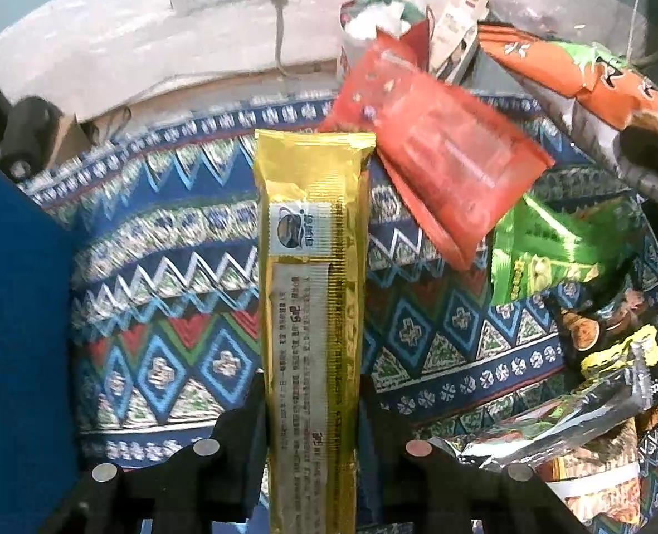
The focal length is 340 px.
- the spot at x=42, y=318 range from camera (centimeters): 15.7
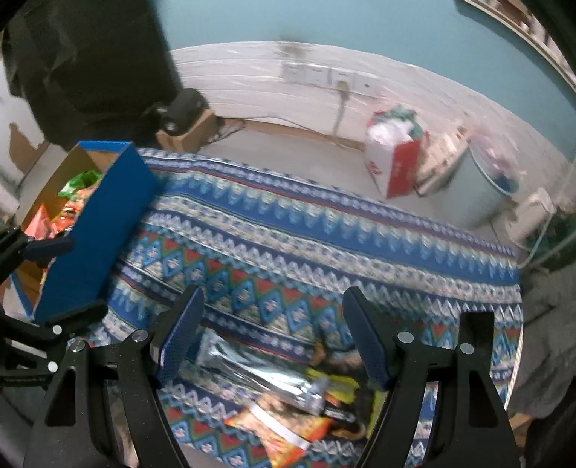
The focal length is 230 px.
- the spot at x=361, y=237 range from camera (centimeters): 30.3
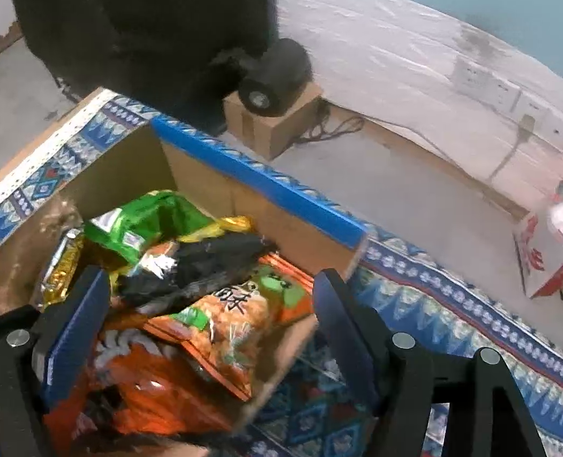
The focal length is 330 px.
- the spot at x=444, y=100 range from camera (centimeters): 69.8
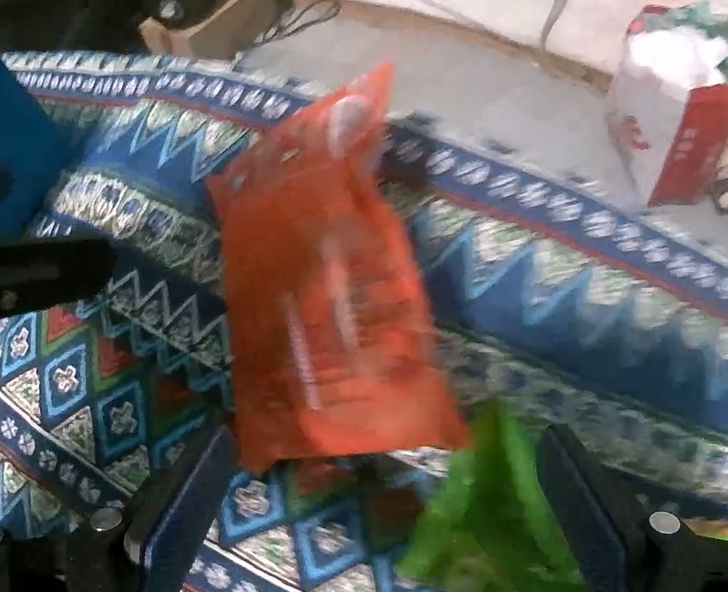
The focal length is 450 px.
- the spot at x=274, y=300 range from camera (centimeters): 14.0
